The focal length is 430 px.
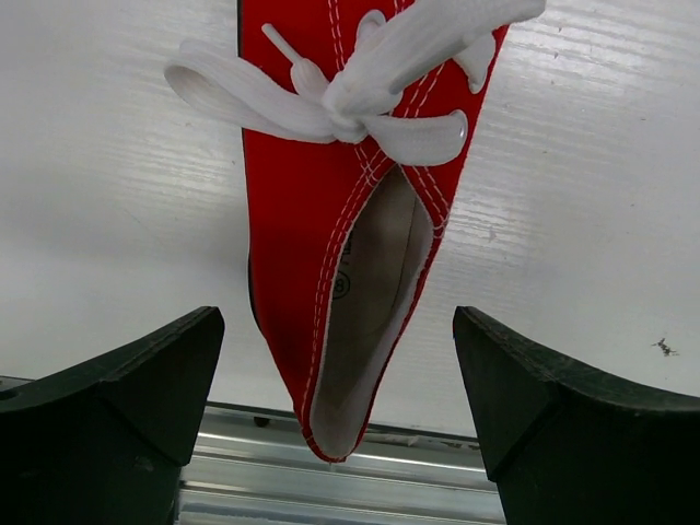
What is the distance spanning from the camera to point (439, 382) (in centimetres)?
22.0

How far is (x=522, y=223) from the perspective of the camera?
0.600 ft

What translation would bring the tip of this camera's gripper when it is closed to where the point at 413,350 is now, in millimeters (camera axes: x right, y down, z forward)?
(36, 24, 61)

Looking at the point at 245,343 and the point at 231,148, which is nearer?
the point at 231,148

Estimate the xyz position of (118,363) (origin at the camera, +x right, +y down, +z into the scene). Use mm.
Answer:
(-52, 21, 94)

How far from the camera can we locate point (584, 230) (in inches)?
7.29

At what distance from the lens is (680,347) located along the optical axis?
215 millimetres

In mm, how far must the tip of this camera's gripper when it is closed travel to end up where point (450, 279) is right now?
67

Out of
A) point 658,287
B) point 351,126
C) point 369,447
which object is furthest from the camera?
point 369,447

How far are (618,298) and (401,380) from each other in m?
0.111

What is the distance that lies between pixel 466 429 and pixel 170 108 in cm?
21.1

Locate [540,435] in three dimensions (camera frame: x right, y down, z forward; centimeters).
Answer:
(3.7, 3.3, 8.3)

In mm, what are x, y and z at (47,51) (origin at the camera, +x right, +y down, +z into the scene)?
(-107, -76, 148)

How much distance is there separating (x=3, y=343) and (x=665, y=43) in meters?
0.305

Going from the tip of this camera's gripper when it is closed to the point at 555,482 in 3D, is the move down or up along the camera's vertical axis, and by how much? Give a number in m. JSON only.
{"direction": "down", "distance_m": 0.023}

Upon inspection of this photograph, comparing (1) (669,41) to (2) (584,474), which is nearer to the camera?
(2) (584,474)

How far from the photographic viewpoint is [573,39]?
152 mm

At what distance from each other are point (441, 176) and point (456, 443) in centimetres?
19.0

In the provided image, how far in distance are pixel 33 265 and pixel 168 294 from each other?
5.8 centimetres

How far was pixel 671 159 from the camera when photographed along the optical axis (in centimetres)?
17.2

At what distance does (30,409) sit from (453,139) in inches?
3.52

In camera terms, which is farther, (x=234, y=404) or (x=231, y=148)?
(x=234, y=404)

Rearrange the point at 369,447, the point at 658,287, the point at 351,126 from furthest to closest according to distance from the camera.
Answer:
the point at 369,447 > the point at 658,287 > the point at 351,126

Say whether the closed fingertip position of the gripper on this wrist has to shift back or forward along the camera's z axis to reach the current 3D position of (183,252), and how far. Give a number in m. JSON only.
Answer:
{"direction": "forward", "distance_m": 0.033}

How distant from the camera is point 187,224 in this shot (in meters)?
0.178

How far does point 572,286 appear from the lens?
0.197 metres

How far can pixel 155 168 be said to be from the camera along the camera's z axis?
0.167m
